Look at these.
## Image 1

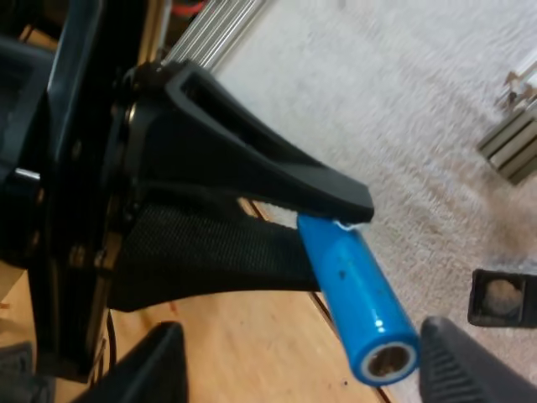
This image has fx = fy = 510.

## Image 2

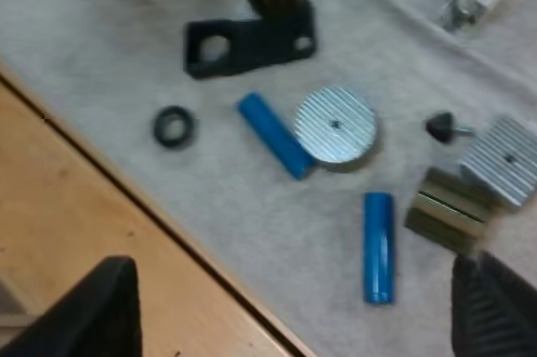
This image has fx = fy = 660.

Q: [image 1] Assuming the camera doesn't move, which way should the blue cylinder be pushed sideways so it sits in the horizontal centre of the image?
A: Left.
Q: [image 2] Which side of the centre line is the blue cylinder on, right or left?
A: Right.
